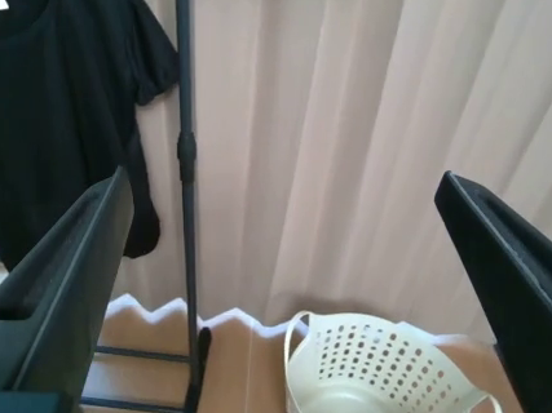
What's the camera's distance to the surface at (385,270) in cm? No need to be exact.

approx. 126 centimeters

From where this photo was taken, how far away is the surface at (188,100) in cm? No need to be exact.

approx. 66 centimeters

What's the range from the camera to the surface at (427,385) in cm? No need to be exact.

approx. 109 centimeters

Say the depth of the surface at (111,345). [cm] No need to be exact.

approx. 128 centimeters

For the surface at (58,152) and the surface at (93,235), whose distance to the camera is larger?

the surface at (58,152)

